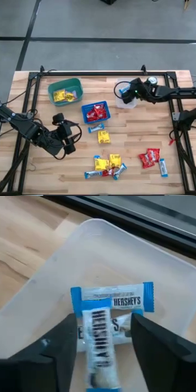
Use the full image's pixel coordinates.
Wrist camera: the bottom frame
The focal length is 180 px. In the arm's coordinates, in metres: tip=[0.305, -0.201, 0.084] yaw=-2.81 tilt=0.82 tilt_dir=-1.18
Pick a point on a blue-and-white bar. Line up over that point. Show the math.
Blue-and-white bar: at (99, 343)
Going straight down, the gripper lands at: (107, 342)
Offset right in the image: about -0.007 m
Offset up in the image: about -0.001 m
Image right, in the arm's axes = (cos(yaw), sin(yaw)) = (cos(-2.81), sin(-2.81)) = (-0.946, -0.326)
Image up, in the arm's axes = (-sin(yaw), cos(yaw)) = (0.326, -0.946)
Move = offset right * image right + offset up * image up = -0.007 * (-0.946, -0.326) + (-0.001) * (0.326, -0.946) = (0.006, 0.003) m
Goal = tip + move = (0.305, -0.201) + (0.006, 0.003) = (0.311, -0.198) m
Distance to move = sqrt(0.006^2 + 0.003^2) = 0.007 m
Lined up before moving (within 0.02 m)? 0.007 < 0.02, so yes
